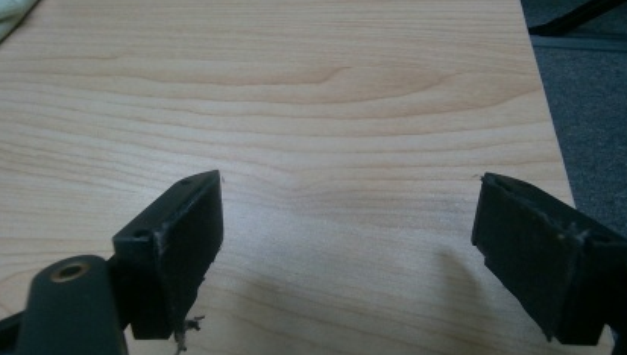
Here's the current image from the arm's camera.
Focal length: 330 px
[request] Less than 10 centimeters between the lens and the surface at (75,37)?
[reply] no
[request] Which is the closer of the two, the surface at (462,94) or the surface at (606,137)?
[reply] the surface at (462,94)
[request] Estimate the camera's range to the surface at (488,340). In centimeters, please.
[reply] ~9.7 centimeters
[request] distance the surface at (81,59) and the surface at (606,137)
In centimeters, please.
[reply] ~111.7 centimeters
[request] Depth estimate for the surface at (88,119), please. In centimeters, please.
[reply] ~16.6 centimeters
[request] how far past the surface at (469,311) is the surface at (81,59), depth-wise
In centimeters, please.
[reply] ~9.3 centimeters
